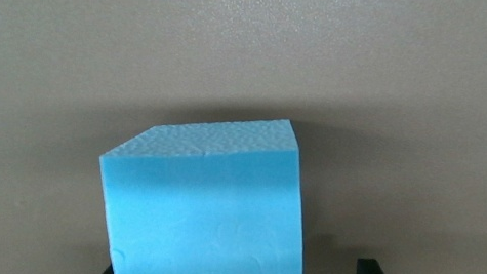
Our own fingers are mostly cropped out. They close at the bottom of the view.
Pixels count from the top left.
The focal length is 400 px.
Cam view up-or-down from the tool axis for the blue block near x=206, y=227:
up
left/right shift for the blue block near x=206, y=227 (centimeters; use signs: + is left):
0.9
